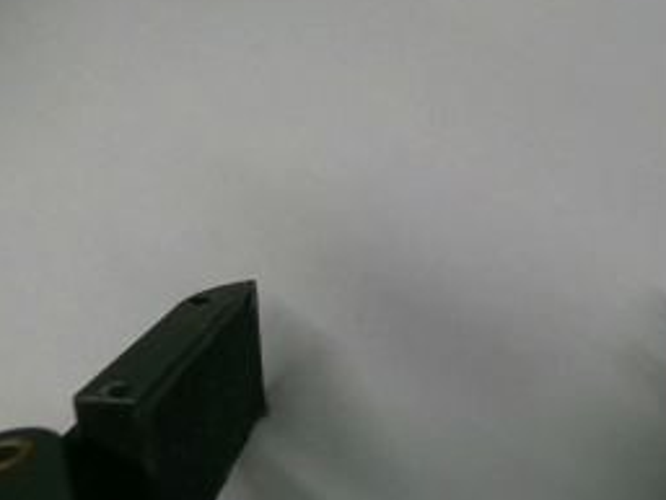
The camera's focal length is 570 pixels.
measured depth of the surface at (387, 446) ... 9.8 centimetres.
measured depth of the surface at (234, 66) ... 15.2 centimetres.
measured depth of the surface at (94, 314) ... 12.0 centimetres.
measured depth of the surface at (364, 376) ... 10.5 centimetres.
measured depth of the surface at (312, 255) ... 12.0 centimetres.
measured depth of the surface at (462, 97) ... 13.7 centimetres.
